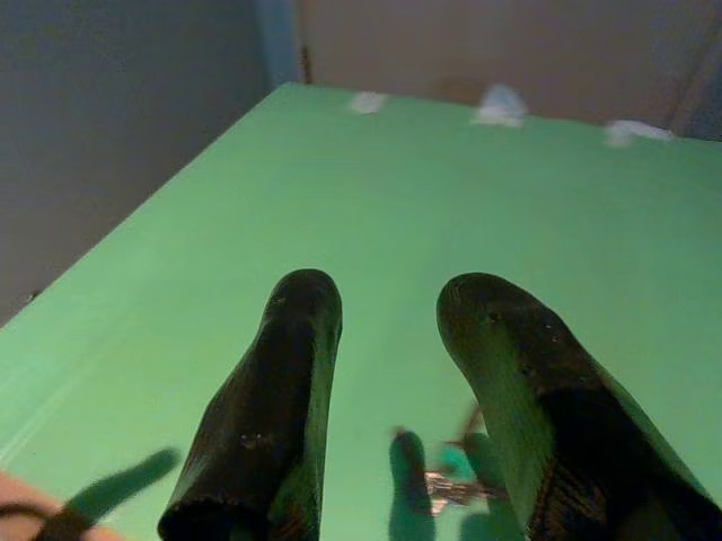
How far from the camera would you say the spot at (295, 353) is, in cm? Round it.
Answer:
7 cm
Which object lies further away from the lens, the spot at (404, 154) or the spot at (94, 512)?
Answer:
the spot at (404, 154)
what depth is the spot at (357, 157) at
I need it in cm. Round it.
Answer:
35 cm
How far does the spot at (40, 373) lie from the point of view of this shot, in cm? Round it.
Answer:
22 cm
